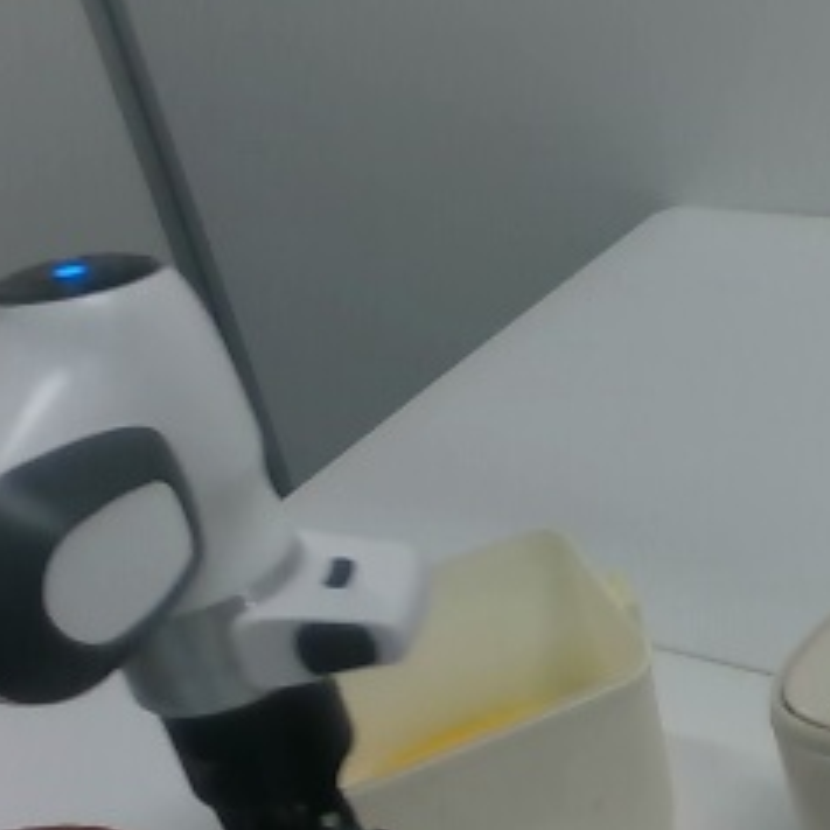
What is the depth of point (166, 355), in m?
0.783
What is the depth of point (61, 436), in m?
0.751
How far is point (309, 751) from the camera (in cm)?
87.6
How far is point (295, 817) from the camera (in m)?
0.891
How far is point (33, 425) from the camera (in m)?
0.748
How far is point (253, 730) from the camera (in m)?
0.860
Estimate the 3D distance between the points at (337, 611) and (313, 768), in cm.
8.2
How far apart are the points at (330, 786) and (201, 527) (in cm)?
13.9
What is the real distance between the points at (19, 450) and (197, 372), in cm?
8.2
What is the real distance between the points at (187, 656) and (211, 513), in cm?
6.1
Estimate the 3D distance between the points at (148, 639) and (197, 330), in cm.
12.3
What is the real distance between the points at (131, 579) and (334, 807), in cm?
17.3
